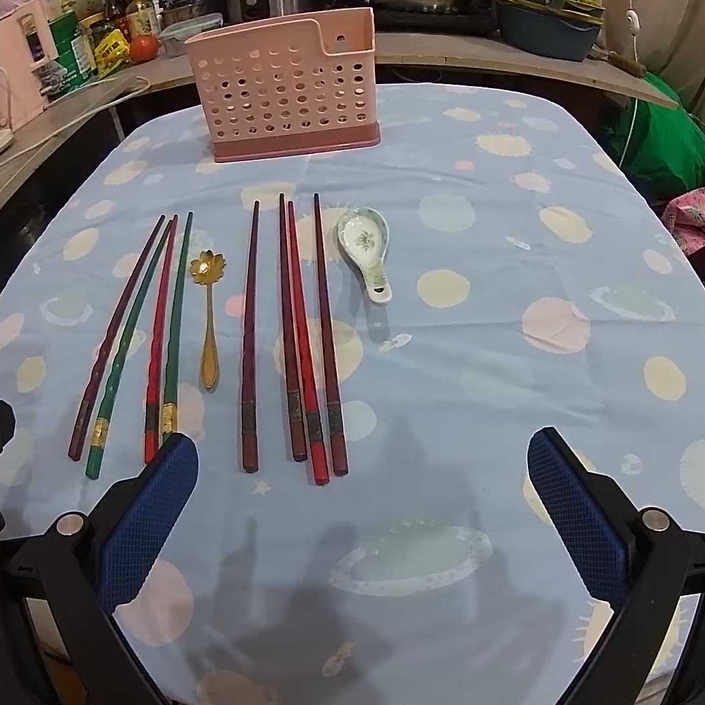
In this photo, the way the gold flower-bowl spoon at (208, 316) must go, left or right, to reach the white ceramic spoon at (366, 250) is right.
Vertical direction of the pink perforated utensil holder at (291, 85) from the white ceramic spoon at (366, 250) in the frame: up
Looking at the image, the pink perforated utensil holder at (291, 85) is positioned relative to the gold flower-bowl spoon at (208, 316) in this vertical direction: up.
